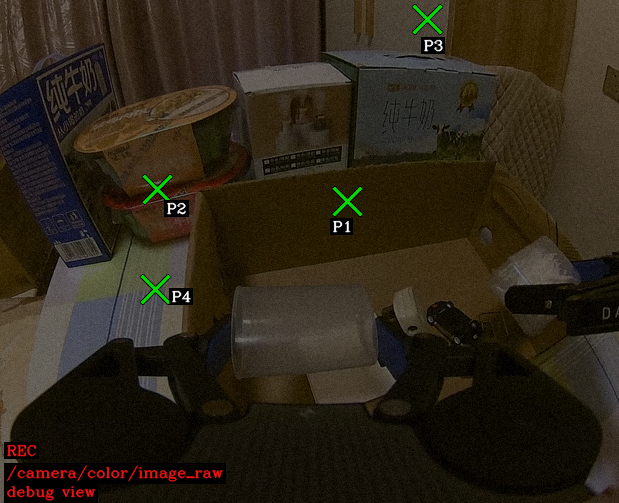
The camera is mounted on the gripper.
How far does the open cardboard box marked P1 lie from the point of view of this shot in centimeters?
29.6 cm.

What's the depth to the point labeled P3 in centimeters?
47.2 cm.

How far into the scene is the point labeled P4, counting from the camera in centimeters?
33.7 cm.

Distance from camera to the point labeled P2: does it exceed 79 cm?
No.

